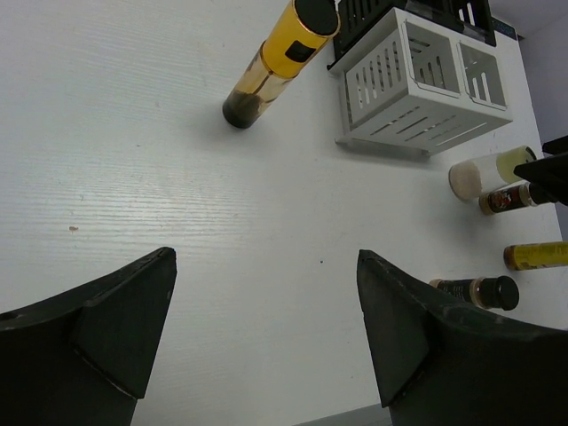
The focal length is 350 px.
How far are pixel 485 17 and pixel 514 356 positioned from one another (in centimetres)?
56.3

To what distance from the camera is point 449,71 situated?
1.353 feet

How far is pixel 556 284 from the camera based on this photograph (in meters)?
0.646

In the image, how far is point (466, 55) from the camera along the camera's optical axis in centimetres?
44.7

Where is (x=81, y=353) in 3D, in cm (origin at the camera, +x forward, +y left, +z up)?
(7.9, 4.5, -3.2)

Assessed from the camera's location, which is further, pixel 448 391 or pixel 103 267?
pixel 103 267

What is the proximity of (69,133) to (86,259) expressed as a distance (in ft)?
0.393

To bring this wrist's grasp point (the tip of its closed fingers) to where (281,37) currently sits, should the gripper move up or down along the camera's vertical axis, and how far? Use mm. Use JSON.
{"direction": "up", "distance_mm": 158}

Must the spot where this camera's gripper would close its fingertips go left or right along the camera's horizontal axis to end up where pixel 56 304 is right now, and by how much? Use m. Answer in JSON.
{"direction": "left", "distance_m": 0.048}

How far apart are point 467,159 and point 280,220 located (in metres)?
0.390

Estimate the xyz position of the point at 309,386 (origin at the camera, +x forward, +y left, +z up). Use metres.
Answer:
(0.382, -0.035, -0.187)

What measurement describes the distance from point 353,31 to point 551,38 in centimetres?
62.6

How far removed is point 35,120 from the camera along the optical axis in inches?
12.33

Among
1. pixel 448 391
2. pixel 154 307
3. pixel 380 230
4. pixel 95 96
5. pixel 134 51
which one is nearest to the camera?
pixel 448 391

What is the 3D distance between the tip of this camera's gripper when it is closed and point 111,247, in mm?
227

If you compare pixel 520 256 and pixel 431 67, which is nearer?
pixel 431 67

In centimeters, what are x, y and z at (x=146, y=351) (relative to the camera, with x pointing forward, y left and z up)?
(11.7, 4.4, -4.6)

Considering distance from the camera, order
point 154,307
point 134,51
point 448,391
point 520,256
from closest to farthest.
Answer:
1. point 448,391
2. point 154,307
3. point 134,51
4. point 520,256

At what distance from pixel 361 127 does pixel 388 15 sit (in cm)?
12.5

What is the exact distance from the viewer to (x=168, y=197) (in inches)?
13.93

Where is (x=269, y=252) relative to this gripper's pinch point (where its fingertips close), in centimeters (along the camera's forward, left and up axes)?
(24.3, 0.4, -2.4)

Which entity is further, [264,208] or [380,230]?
[380,230]

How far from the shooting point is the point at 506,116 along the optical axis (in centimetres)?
43.6

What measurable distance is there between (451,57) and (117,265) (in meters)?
0.435

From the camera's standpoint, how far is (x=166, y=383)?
1.047ft

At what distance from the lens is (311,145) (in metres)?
0.450

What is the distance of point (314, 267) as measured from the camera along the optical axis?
1.363ft
